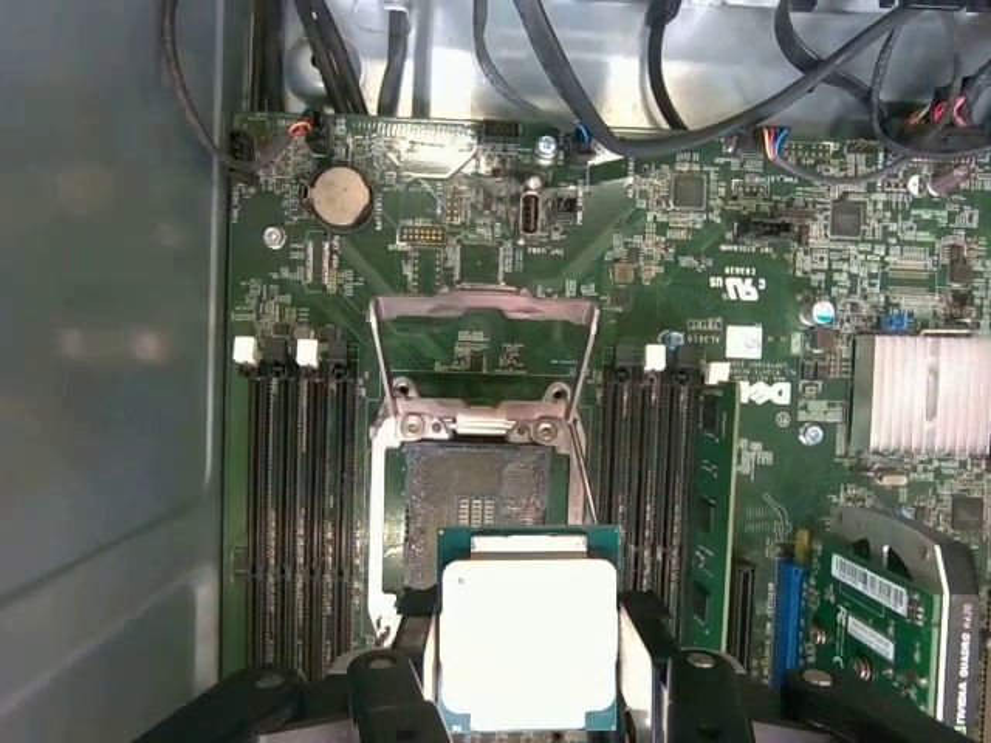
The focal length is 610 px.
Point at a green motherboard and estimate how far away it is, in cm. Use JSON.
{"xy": [737, 271], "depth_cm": 22.2}
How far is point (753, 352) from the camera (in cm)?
22.3
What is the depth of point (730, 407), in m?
0.194
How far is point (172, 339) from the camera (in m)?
0.186
